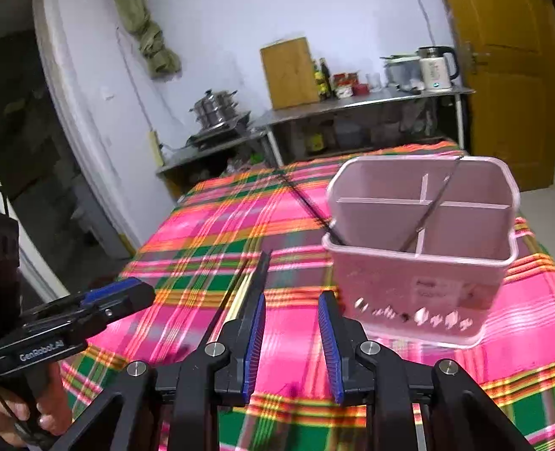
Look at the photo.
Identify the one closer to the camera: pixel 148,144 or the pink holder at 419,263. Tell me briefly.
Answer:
The pink holder at 419,263 is closer to the camera.
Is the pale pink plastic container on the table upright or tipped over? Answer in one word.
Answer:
Upright
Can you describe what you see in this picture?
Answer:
Your black gripper with blue-lined fingers is over a table with a bright plaid cloth, where a pale pink plastic holder has two dark sticks in it and more slim sticks lie beside it, with a kitchen counter behind.
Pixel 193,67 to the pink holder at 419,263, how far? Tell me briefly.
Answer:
Straight line: 1.89 meters.
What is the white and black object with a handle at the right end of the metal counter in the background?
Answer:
It is an electric kettle.
